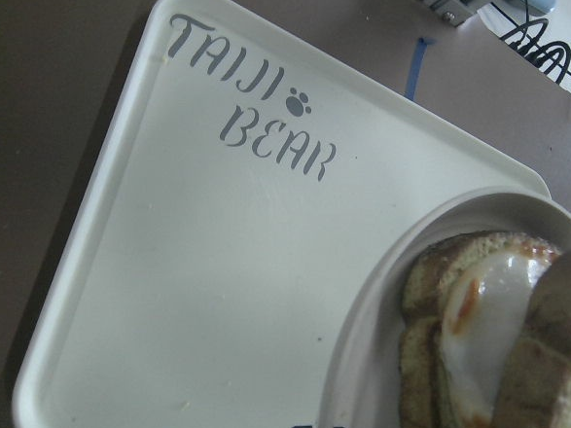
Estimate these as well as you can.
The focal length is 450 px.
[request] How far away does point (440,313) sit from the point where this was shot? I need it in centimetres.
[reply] Point (440,313) sits about 16.7 centimetres away.
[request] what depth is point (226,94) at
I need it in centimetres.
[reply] Maybe 28.5 centimetres.
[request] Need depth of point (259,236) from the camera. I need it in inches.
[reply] The camera is 11.1 inches from point (259,236).
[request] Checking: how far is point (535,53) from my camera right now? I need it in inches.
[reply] That's 21.4 inches.
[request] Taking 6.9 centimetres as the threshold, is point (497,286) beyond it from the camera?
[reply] yes
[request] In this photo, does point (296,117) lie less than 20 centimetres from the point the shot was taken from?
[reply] no
